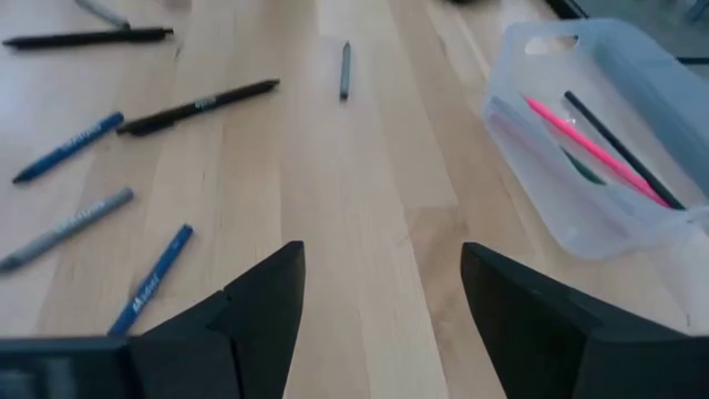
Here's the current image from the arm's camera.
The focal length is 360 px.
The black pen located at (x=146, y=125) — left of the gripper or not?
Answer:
yes
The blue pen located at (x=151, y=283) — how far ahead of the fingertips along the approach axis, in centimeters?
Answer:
8.9 cm
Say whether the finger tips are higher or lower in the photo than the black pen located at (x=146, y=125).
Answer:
lower
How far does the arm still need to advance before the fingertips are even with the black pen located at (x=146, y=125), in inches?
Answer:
7.6 in
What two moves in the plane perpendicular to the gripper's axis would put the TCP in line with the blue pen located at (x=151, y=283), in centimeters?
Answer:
left 13.4 cm / down 7.0 cm
